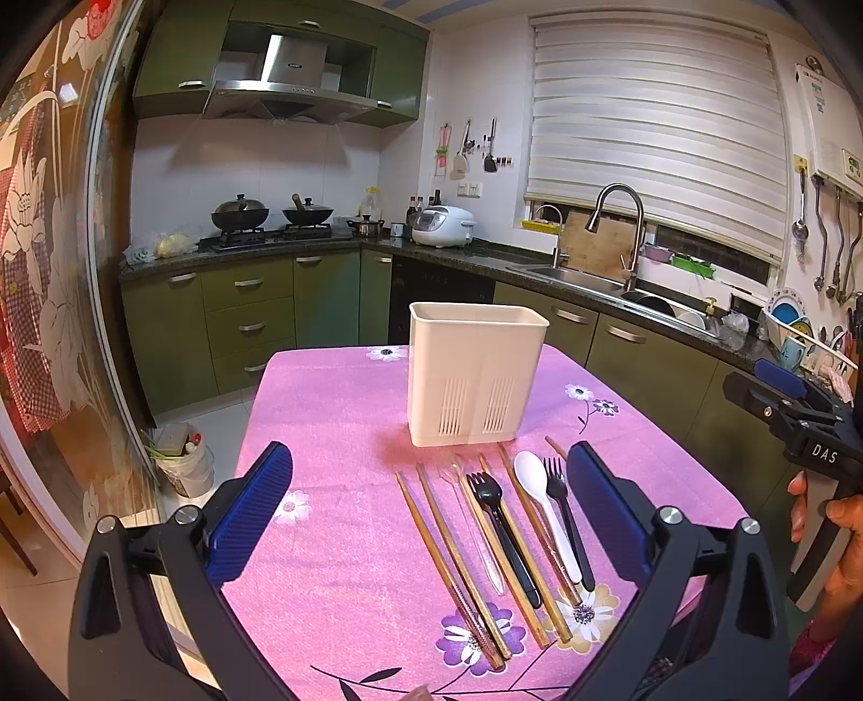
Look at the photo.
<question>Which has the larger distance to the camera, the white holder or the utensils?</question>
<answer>the white holder</answer>
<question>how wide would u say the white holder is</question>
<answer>approximately 141 millimeters</answer>
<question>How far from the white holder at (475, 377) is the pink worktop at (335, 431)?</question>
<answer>approximately 185 millimeters</answer>
